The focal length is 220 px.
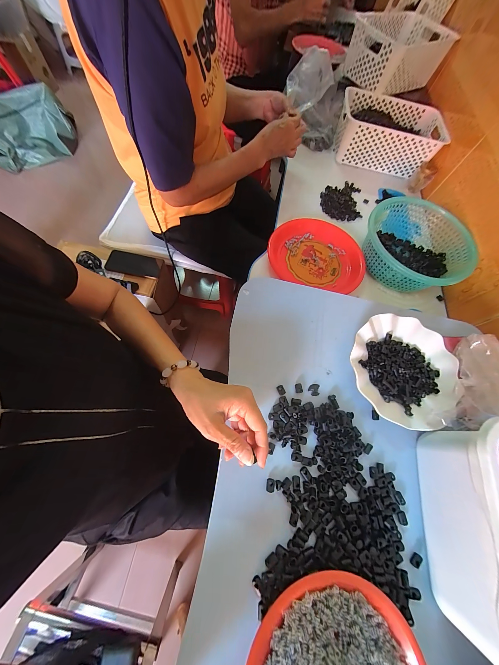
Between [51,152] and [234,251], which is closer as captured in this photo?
[234,251]

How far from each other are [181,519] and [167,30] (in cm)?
83.6

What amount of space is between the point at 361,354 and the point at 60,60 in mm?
2518

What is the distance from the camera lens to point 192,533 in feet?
2.670

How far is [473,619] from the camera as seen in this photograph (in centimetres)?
22.5

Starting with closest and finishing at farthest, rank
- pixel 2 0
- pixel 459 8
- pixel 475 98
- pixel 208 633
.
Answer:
pixel 208 633
pixel 459 8
pixel 475 98
pixel 2 0

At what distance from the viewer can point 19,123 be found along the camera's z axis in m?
1.151

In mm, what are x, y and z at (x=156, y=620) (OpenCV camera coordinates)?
(-268, 835, 627)

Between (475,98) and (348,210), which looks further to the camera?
(475,98)

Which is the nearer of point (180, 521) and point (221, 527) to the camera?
point (221, 527)

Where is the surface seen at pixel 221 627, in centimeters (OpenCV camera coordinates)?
(-3.1, 32.8, 24.1)

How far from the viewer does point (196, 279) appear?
118.1 centimetres

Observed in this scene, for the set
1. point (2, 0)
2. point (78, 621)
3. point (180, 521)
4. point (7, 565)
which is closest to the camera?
point (7, 565)

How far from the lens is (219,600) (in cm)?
25.1

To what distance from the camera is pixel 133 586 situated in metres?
0.672

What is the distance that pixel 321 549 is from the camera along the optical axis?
0.894ft

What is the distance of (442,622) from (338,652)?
138 millimetres

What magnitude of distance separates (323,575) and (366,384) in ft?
0.793

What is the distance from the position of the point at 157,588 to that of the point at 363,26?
1.713 metres

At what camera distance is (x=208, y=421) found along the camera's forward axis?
0.819 ft

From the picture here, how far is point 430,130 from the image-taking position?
65.4 centimetres

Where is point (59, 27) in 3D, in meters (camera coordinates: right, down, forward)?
(-1.132, -1.823, 1.291)

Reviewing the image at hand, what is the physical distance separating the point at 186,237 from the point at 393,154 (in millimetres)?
647
